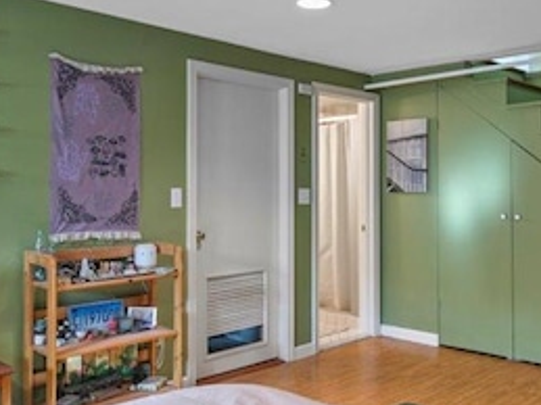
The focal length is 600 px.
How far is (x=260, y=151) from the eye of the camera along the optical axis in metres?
4.35

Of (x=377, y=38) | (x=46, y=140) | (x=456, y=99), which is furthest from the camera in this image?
(x=456, y=99)

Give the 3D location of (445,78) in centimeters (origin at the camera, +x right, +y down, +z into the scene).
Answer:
(137, -97, 460)

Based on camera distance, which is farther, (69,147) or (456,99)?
(456,99)

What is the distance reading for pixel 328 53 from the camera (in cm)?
428

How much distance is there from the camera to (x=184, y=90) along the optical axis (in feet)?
12.4

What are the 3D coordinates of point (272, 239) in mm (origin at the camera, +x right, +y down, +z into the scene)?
(28, 266, 4468)

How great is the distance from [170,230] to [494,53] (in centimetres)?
259

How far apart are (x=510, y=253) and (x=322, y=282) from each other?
7.59 ft

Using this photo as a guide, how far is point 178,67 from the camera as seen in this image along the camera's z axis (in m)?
3.75

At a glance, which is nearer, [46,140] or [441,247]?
[46,140]

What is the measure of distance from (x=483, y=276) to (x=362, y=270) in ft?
3.57

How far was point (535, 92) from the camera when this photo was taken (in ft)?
14.8

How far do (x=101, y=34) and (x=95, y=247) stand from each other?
1.18m

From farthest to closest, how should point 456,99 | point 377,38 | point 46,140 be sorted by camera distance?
point 456,99
point 377,38
point 46,140

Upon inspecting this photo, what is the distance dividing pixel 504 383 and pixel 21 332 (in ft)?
9.56

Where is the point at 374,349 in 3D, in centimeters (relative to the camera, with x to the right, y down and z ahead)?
(84, 116, 476)

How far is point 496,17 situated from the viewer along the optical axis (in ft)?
11.0

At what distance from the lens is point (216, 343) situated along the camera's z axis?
4156mm

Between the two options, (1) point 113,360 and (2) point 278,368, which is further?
(2) point 278,368

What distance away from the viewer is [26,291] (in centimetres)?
308

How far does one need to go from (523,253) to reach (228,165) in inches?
86.7

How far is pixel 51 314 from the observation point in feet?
9.62
